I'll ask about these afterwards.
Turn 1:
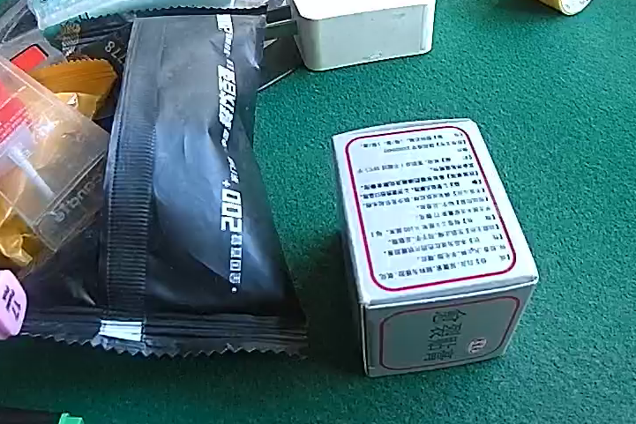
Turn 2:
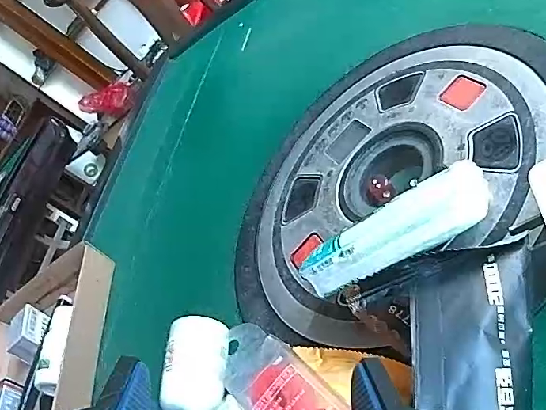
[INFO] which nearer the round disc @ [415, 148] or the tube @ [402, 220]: the tube
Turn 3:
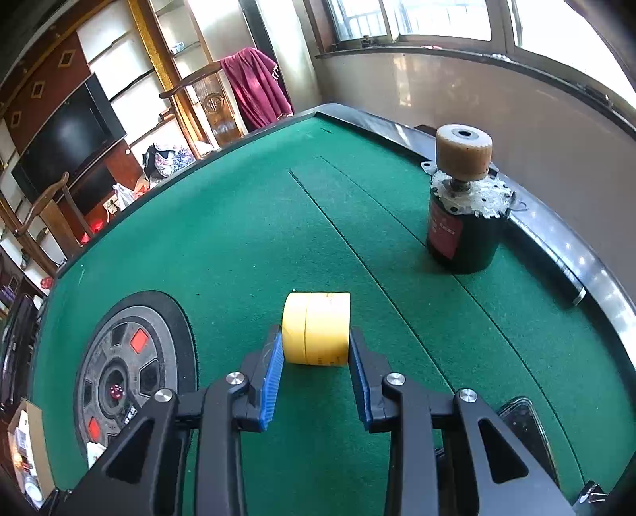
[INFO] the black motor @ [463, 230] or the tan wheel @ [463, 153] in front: the tan wheel
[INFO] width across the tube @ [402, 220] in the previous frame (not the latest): 21 millimetres
